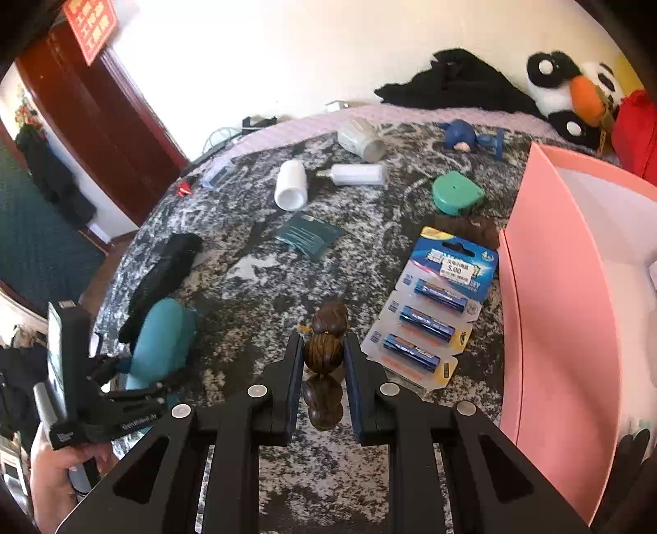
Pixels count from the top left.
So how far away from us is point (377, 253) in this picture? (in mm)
266 mm

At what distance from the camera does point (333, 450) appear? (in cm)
17.5 cm

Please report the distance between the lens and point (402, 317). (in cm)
21.2 cm

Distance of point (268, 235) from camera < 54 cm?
yep

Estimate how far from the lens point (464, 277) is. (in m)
0.213 m

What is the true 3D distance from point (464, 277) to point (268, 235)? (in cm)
24.7 cm

